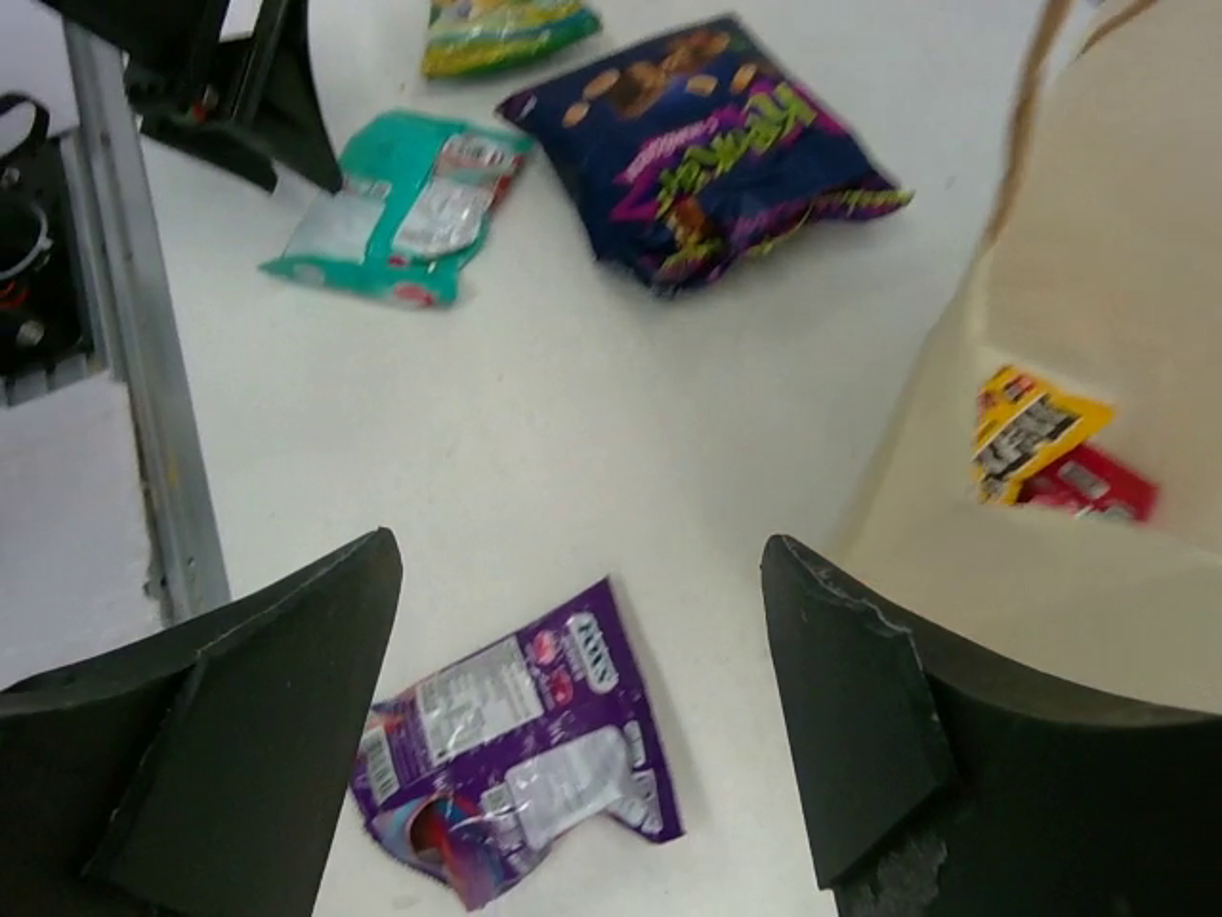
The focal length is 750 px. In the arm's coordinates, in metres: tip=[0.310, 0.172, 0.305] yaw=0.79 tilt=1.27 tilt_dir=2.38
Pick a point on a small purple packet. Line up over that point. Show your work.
Small purple packet: at (527, 740)
Spot straight below the gripper: (633, 685)
Offset right in the picture ≈ -0.054 m
Offset up in the picture ≈ -0.028 m
Picture right, in the arm's axes = (cos(yaw), sin(yaw)) = (cos(0.79), sin(0.79)) = (0.704, 0.710)
Picture up, in the arm's axes = (-sin(yaw), cos(yaw)) = (-0.710, 0.704)
Move = offset right × picture right + offset up × picture up = -0.054 × (0.704, 0.710) + (-0.028) × (-0.710, 0.704) = (-0.018, -0.058) m
New position = tip + move = (0.310, 0.172) + (-0.018, -0.058) = (0.292, 0.114) m
Length of the move = √((-0.018)² + (-0.058)²) = 0.061 m
Lined up before moving (within 0.02 m)? 0.061 ≥ 0.02, so no
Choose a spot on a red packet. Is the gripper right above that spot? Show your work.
Red packet: at (1083, 482)
Spot straight below the gripper: (633, 685)
Offset right in the picture ≈ 0.243 m
Offset up in the picture ≈ 0.103 m
Picture right, in the arm's axes = (cos(yaw), sin(yaw)) = (cos(0.79), sin(0.79)) = (0.704, 0.710)
Picture up, in the arm's axes = (-sin(yaw), cos(yaw)) = (-0.710, 0.704)
Move = offset right × picture right + offset up × picture up = 0.243 × (0.704, 0.710) + 0.103 × (-0.710, 0.704) = (0.098, 0.245) m
New position = tip + move = (0.310, 0.172) + (0.098, 0.245) = (0.408, 0.417) m
Length of the move = √(0.098² + 0.245²) = 0.264 m
Lined up (within 0.02 m)? 0.264 ≥ 0.02, so no
